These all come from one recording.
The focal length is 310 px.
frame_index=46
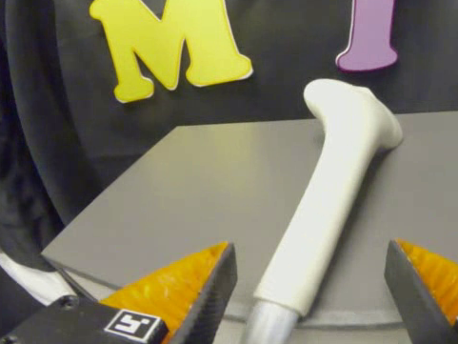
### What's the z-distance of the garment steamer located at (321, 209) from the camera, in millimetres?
170mm

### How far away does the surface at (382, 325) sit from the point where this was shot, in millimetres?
133mm

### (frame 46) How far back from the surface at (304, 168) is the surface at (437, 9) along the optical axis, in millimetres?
145mm

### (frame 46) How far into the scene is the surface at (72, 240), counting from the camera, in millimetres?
282mm

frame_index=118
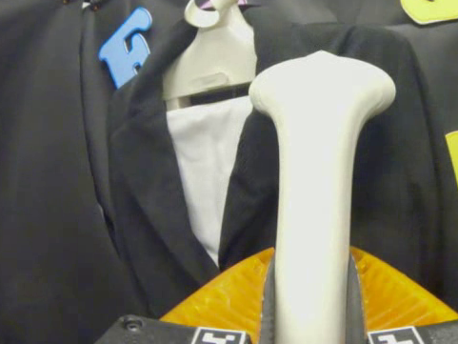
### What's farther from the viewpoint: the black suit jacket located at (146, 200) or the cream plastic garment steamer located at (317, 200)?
The black suit jacket

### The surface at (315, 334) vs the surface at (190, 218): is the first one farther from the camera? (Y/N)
N

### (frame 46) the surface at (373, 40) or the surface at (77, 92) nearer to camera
The surface at (373, 40)

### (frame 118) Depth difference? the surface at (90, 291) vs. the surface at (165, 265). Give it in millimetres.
575mm

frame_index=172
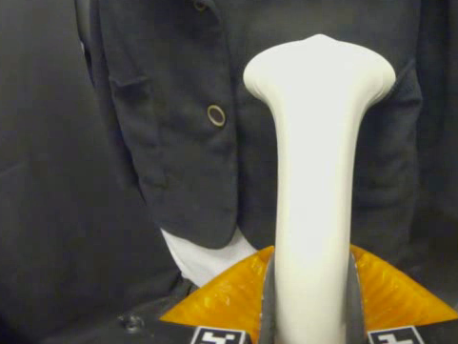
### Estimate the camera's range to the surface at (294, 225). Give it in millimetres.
128mm

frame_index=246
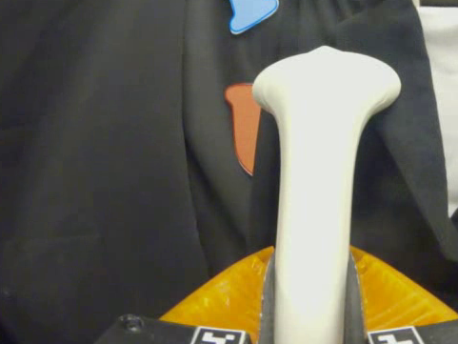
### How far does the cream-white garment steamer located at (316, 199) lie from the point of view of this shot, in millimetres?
125mm

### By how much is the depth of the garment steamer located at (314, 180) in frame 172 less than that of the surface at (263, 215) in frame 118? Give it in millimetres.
145mm

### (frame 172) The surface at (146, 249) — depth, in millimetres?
1325mm

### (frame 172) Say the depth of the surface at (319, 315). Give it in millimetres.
103mm

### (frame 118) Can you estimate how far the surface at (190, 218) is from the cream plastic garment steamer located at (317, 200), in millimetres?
237mm

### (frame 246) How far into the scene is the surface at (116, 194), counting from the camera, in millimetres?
846mm

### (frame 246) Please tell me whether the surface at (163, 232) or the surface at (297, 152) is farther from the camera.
The surface at (163, 232)

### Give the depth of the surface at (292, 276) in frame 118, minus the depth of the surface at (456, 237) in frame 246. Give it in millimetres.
-70mm

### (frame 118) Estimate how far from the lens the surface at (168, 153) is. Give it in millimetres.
345mm

